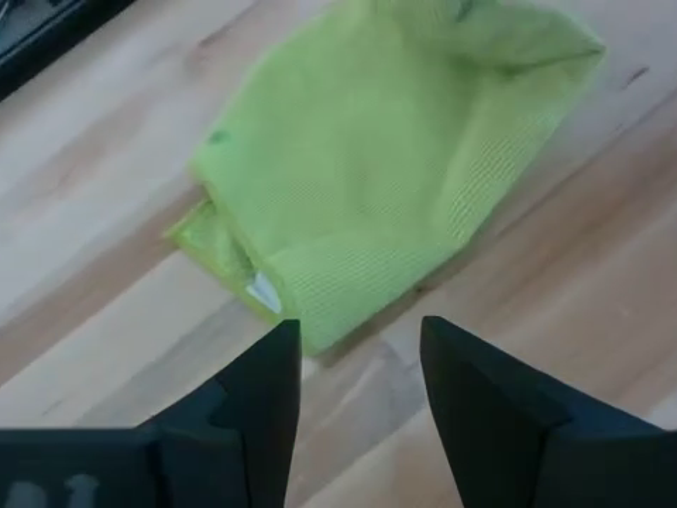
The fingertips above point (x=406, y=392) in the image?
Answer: Yes.
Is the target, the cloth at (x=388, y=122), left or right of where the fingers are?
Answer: Confirmed: right.
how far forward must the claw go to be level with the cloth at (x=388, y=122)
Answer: That'd be 12.7 centimetres.
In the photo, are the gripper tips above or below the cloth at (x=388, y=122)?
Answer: The gripper tips appear below the cloth at (x=388, y=122) in the photo.
